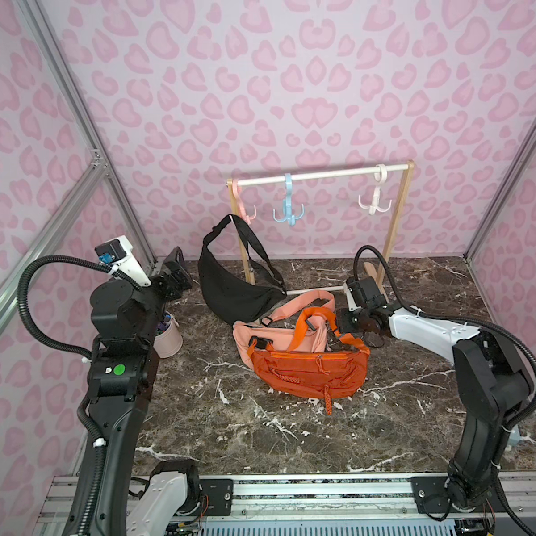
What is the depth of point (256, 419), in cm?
86.2
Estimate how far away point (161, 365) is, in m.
0.965
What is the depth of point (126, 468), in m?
0.429
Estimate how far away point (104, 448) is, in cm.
41.5
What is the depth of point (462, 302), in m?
1.101
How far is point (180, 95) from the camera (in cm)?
85.5
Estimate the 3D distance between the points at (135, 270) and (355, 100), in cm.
69.7
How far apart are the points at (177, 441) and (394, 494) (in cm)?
53.3
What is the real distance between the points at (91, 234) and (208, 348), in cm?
45.8
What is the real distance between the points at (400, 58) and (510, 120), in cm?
35.3
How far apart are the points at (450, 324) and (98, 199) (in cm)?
96.8
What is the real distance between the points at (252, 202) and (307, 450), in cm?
74.8
